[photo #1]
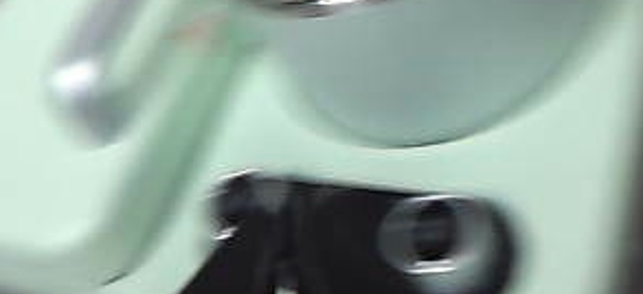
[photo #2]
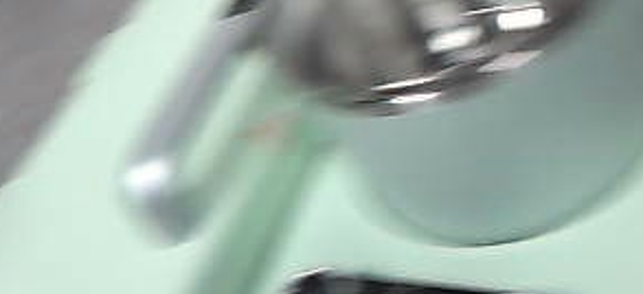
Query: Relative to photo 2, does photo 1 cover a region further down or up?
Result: Down.
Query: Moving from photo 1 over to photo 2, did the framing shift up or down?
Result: Up.
